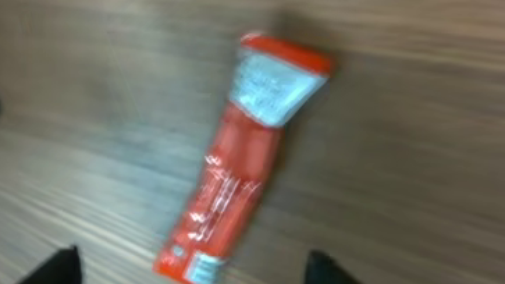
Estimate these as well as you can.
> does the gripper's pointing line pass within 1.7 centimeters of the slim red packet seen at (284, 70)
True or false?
False
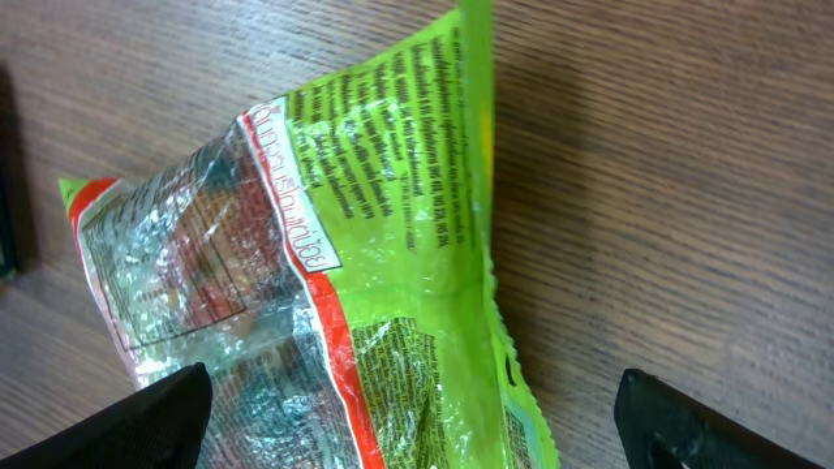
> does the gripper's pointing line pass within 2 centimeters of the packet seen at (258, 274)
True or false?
False
